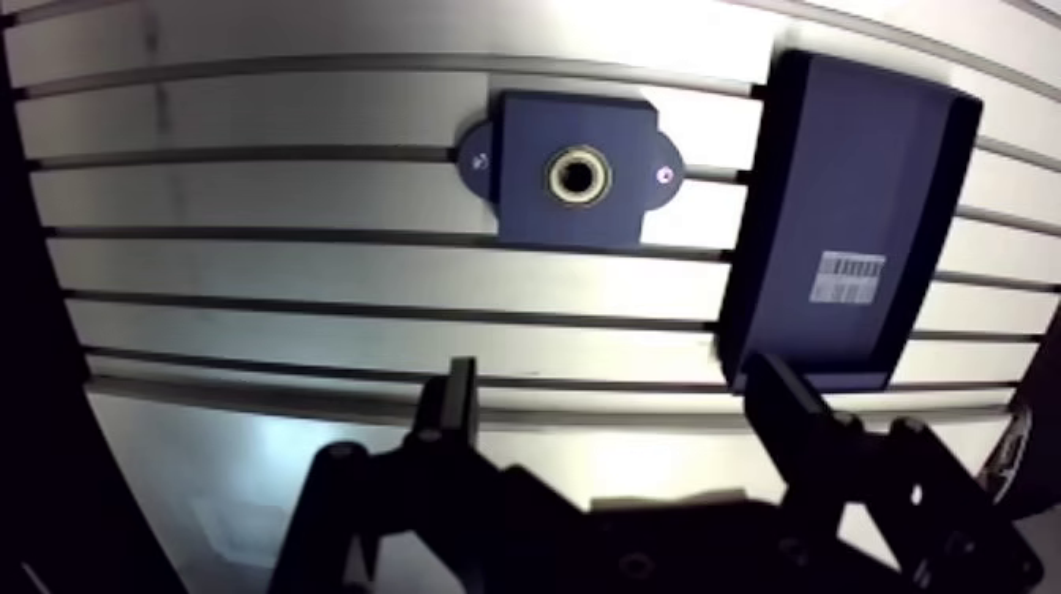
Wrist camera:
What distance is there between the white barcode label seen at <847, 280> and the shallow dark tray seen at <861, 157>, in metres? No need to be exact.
0.08 m
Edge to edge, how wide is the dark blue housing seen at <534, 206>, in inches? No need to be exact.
3 in
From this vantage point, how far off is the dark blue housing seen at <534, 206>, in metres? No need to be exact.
0.30 m
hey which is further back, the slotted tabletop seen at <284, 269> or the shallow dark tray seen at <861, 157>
The slotted tabletop
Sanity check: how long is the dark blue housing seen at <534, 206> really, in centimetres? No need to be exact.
12 cm
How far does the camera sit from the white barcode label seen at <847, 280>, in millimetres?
342 mm
